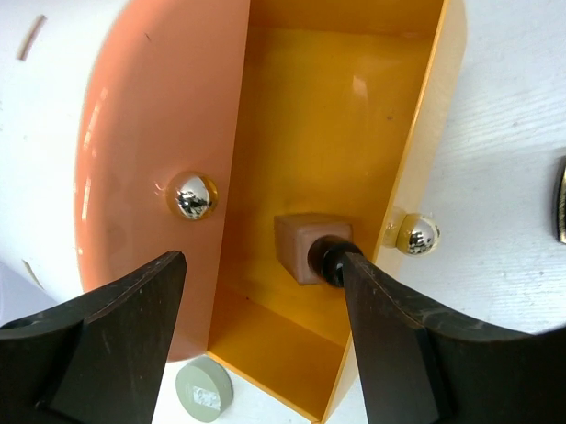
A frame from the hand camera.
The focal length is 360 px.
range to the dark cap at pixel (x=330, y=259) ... 177 millimeters
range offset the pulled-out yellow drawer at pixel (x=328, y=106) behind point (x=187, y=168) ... 73 millimeters
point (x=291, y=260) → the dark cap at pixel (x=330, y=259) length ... 36 millimeters
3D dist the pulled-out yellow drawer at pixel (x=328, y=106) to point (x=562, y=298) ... 230 millimeters
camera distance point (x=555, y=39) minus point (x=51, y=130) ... 114 millimeters
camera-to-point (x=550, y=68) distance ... 262 millimeters
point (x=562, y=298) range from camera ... 275 millimeters
